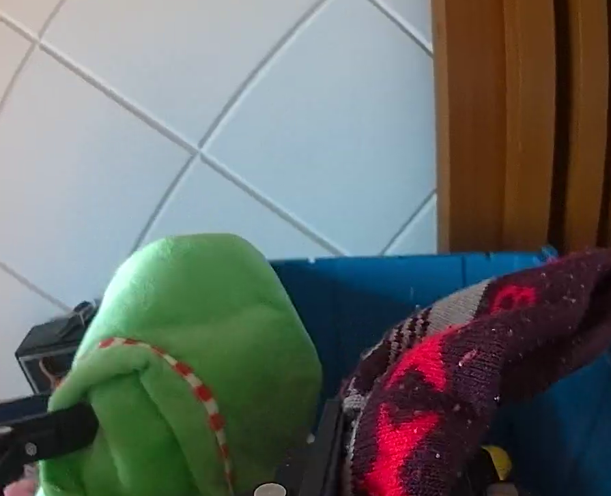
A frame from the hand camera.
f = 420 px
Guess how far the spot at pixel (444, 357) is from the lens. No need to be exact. 8 cm.
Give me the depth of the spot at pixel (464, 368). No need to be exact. 8 cm.
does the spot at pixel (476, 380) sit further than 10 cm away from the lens No.
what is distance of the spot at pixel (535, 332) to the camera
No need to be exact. 8 cm.
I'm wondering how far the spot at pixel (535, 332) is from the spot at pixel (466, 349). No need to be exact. 2 cm.
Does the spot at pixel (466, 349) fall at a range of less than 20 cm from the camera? Yes.
